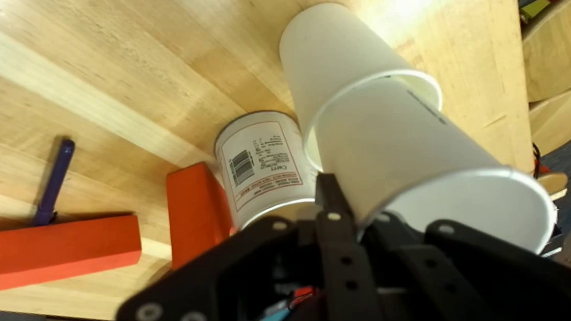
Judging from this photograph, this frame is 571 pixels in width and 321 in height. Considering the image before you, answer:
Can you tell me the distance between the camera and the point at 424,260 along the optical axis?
99 mm

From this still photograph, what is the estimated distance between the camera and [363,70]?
177mm

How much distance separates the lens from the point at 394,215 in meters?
0.13

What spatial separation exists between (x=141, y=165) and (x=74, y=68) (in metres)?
0.10

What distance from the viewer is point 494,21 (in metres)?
0.30

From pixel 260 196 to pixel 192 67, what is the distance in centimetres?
9.6

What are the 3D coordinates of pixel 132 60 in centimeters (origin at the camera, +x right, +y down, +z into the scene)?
(-9.4, -6.2, 22.9)

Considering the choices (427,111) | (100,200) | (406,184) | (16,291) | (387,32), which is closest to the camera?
(406,184)

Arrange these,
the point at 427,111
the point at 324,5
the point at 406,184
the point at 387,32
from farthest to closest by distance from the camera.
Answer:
the point at 387,32 → the point at 324,5 → the point at 427,111 → the point at 406,184

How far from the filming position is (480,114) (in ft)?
1.29

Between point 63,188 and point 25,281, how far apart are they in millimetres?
80

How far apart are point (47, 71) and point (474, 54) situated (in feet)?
1.03

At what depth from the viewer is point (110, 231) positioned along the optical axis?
329 millimetres

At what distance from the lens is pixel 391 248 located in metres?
0.11

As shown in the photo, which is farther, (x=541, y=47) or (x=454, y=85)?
(x=541, y=47)

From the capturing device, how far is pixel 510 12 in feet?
0.97

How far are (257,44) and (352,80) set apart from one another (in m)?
0.10

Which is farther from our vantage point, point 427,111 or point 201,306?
point 427,111

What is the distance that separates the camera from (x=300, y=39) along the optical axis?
0.22m

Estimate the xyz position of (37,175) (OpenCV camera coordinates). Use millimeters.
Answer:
(-188, 12, 280)

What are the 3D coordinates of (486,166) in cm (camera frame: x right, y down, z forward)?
(6.6, 0.2, 12.8)

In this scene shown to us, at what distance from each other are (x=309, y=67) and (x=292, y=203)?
90mm
